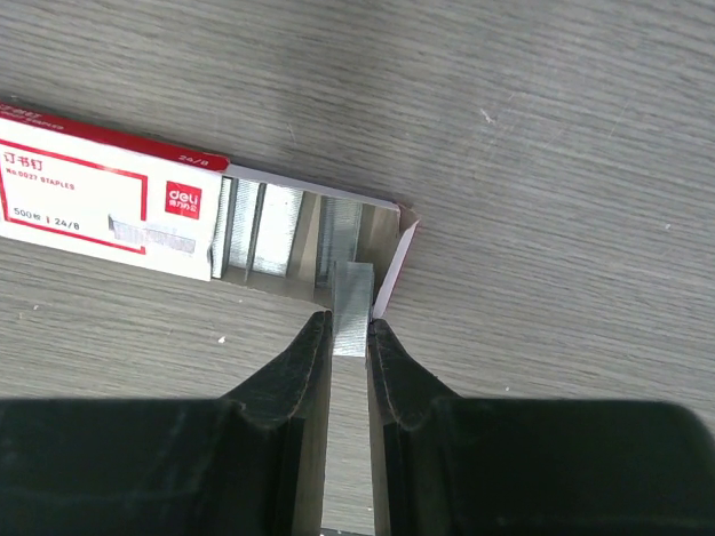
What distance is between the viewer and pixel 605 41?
114mm

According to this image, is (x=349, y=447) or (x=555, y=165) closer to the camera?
(x=555, y=165)

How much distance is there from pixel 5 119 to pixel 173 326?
3.32 inches

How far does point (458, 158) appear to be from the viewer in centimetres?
13.2

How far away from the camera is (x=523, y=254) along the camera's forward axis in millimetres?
149

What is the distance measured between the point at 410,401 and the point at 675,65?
0.114 meters

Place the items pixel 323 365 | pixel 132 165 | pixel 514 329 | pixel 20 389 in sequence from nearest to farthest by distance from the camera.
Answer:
pixel 323 365, pixel 132 165, pixel 514 329, pixel 20 389

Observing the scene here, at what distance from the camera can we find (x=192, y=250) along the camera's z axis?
0.139 m

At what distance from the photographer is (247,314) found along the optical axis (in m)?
0.166

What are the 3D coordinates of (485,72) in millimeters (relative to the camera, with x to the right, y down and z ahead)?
(34, -52, 119)

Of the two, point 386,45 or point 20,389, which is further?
point 20,389

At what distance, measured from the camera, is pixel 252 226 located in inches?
5.57

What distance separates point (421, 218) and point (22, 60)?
0.120 metres

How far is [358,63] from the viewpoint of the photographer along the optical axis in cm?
11.8

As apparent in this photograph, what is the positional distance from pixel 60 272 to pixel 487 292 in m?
0.152

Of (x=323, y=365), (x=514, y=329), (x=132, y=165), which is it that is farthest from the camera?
(x=514, y=329)

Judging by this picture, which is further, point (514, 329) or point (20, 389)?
point (20, 389)

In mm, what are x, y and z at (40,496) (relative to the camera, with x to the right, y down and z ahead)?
(-22, 16, 30)

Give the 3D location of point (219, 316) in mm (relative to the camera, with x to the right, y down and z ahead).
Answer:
(-52, 18, 167)

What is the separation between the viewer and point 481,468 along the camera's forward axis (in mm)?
32

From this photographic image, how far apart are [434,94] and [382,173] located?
0.087ft

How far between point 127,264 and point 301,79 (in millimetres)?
89

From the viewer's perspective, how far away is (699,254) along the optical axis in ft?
0.482
